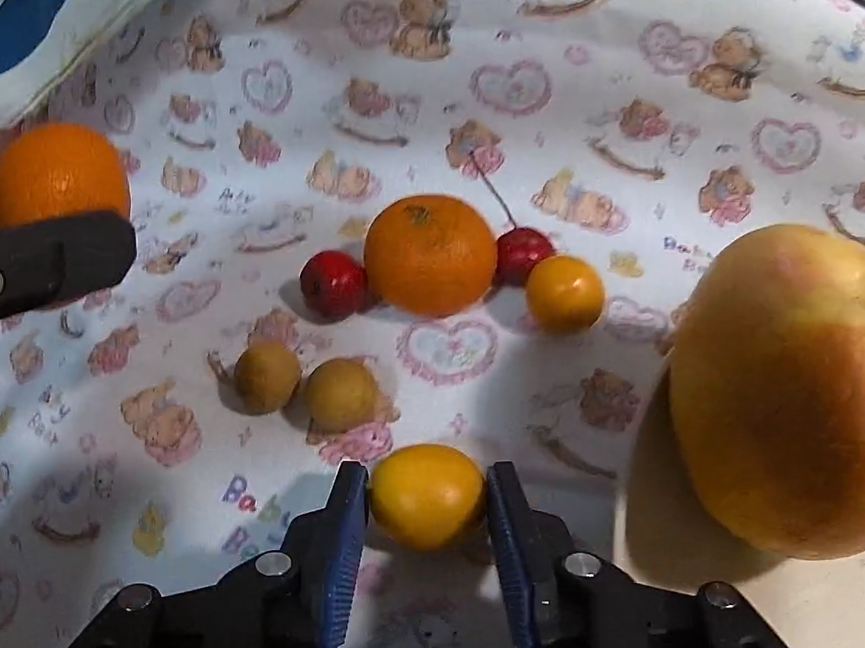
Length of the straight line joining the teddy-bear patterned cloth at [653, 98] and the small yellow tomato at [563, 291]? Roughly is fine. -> 10 cm
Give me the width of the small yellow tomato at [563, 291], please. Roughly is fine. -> 3 cm
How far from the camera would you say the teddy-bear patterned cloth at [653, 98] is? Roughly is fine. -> 17 cm
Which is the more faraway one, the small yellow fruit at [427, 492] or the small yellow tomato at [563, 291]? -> The small yellow tomato
